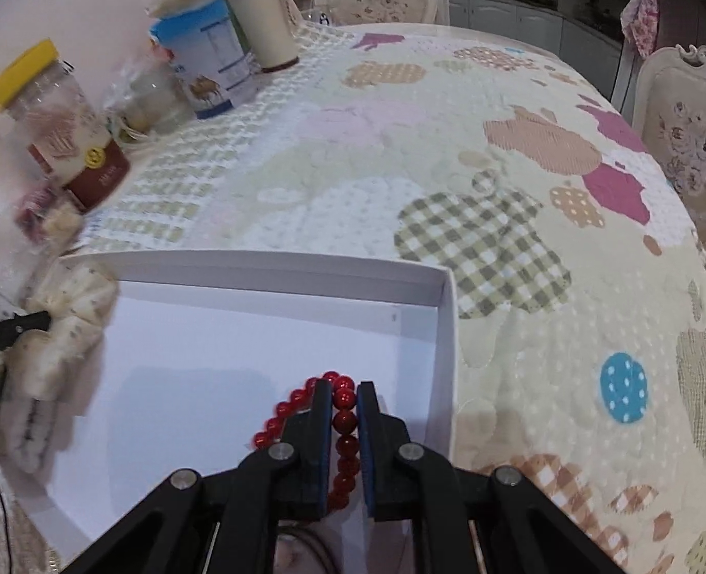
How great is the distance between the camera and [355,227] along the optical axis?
0.659 ft

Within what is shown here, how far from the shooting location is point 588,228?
0.581 feet

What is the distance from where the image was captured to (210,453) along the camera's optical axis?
0.132 metres

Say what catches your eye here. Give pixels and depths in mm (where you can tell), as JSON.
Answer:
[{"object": "scrunchie", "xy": [70, 312], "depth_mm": 163}, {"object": "red bead bracelet", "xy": [346, 421]}, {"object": "thin dark hoop", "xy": [322, 560]}, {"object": "shallow white box", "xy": [449, 317], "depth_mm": 133}]

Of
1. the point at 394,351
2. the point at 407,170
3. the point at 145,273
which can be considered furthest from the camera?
the point at 407,170

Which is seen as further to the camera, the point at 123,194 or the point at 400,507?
the point at 123,194

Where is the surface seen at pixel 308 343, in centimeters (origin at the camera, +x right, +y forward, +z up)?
(-2.3, 15.9, -2.9)

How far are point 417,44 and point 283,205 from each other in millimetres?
453

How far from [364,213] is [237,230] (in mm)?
93

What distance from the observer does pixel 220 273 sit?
0.175m

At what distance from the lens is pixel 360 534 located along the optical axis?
0.106 metres

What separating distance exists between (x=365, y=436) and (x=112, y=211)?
0.373m

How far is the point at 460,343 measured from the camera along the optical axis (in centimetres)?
15.0

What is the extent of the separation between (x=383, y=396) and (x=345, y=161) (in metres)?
0.185

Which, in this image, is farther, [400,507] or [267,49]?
[267,49]

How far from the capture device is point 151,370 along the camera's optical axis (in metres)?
0.162

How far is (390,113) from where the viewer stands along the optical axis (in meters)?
0.280

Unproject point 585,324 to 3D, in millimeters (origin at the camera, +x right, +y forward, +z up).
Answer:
(133, 143, -19)
